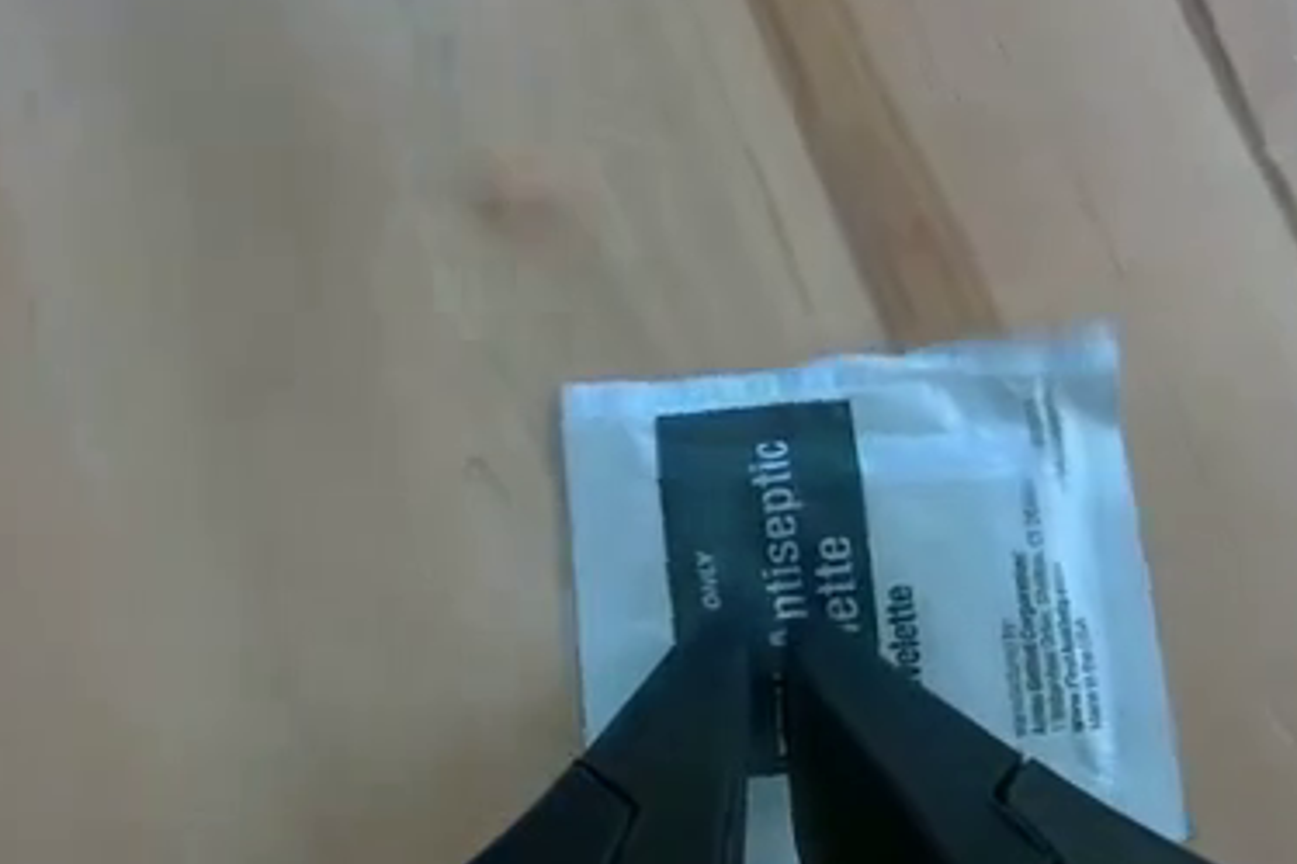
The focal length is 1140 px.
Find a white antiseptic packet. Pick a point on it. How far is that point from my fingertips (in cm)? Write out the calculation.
Where the fingertips would meet: pixel (788, 684), depth ≈ 10.9 cm
White antiseptic packet: pixel (879, 494), depth ≈ 11.3 cm
Forward = object depth − fingertip depth = 11.3 − 10.9 = 0.4 cm
Right of the fingertips ≈ 0.9 cm
Down from the fingertips ≈ -1.8 cm
Straight-line distance = √(forward² + right² + down²) = √(0.4² + 0.9² + (-1.8)²) = 2.1 cm
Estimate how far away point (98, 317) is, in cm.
12.3
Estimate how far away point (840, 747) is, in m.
0.083
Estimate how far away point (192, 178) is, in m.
0.125
